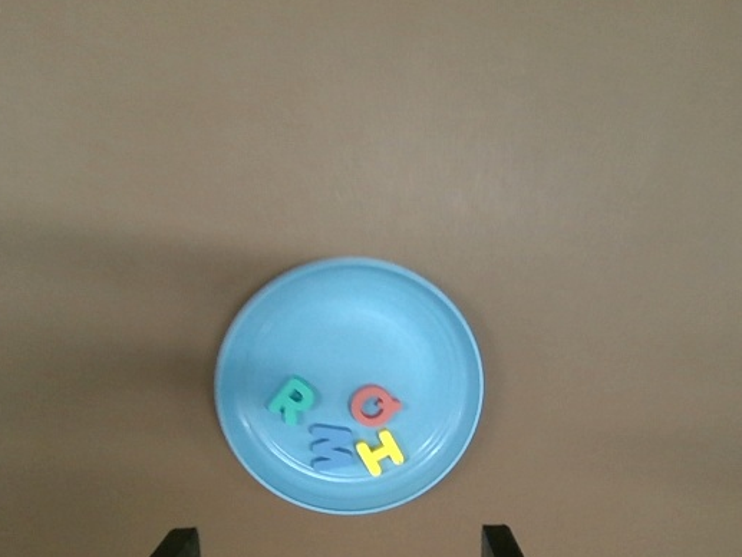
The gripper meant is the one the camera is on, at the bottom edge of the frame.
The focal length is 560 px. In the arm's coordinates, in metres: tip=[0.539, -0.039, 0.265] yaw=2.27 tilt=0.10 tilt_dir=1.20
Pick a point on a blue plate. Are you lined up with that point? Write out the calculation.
Blue plate: at (350, 371)
Going straight down, the gripper lands at: (342, 343)
Gap right in the image: about 0.006 m
Gap up in the image: about -0.022 m
Image right, in the arm's axes = (cos(yaw), sin(yaw)) = (cos(2.27), sin(2.27)) = (-0.644, 0.765)
Image up, in the arm's axes = (-sin(yaw), cos(yaw)) = (-0.765, -0.644)
Move = gap right * image right + gap up * image up = 0.006 * (-0.644, 0.765) + (-0.022) * (-0.765, -0.644) = (0.013, 0.019) m
New position = tip + move = (0.539, -0.039) + (0.013, 0.019) = (0.552, -0.020) m
Length of the move = sqrt(0.013^2 + 0.019^2) = 0.023 m
Lined up (within 0.02 m)? 0.023 >= 0.02, so no
